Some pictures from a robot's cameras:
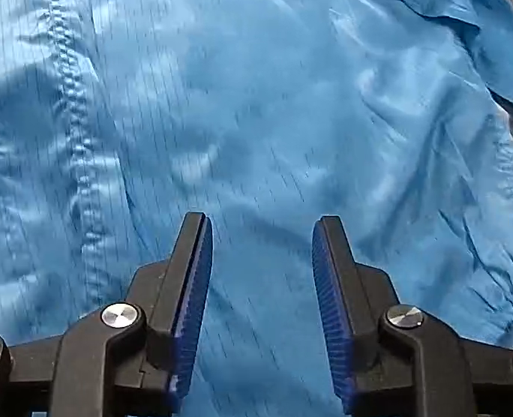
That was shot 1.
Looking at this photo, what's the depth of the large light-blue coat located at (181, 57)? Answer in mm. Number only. 265
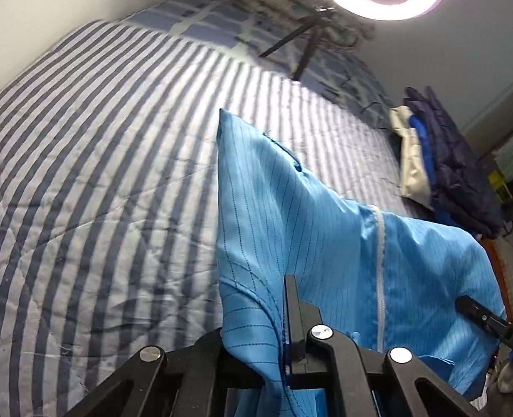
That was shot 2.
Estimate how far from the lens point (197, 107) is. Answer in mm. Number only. 311
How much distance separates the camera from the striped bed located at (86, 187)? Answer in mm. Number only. 191
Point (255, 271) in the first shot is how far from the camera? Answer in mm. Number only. 244
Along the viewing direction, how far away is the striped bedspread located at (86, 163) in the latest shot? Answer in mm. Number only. 202
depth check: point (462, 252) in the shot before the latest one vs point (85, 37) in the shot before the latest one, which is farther point (462, 252) in the shot before the latest one
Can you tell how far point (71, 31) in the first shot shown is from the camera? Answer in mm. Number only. 240
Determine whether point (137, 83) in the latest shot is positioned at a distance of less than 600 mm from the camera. Yes.
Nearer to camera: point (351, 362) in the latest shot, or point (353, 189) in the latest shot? point (351, 362) in the latest shot
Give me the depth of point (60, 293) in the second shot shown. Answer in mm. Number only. 140
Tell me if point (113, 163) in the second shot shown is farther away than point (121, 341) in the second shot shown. Yes.
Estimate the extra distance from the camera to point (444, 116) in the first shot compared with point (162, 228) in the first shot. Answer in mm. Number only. 104
